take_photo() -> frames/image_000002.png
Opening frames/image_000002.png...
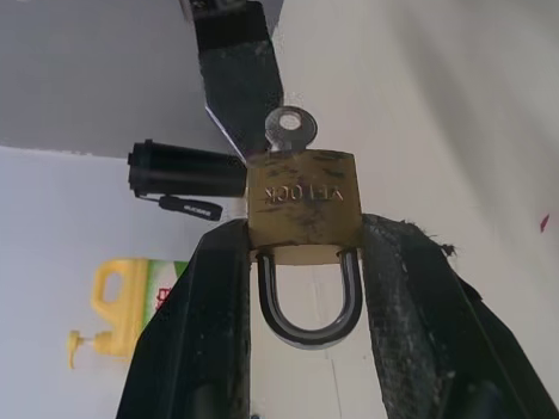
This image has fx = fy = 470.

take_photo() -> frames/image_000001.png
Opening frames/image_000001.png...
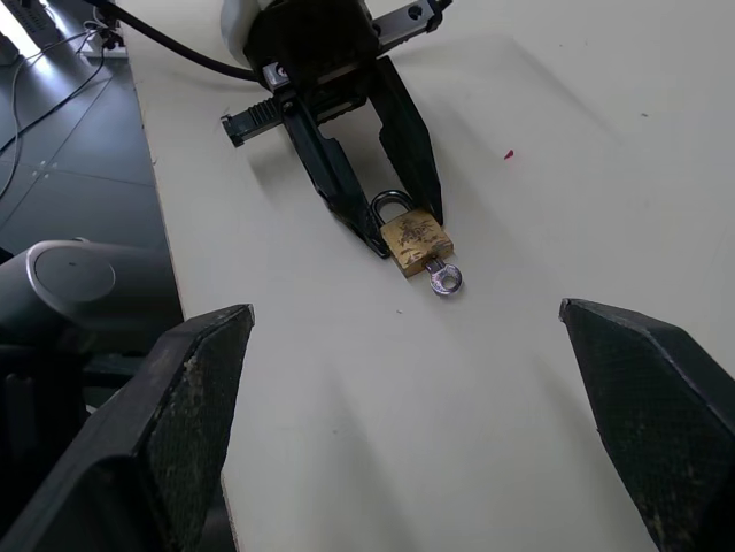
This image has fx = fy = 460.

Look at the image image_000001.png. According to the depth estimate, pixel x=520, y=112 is 23 cm from the camera.
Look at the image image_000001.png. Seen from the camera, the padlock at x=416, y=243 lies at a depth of 20 cm.
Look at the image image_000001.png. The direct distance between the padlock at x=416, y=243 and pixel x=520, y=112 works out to 10 cm.
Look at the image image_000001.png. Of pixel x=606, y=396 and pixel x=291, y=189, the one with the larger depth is pixel x=291, y=189.
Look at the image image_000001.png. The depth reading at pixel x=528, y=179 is 21 cm.
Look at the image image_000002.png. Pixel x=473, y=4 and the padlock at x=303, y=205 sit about 18 cm from each other.
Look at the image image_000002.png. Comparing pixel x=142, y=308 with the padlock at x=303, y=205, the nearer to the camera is the padlock at x=303, y=205.
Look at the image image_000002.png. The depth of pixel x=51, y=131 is 86 cm.
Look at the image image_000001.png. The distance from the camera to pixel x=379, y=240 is 20 cm.
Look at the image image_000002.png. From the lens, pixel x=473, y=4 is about 22 cm away.
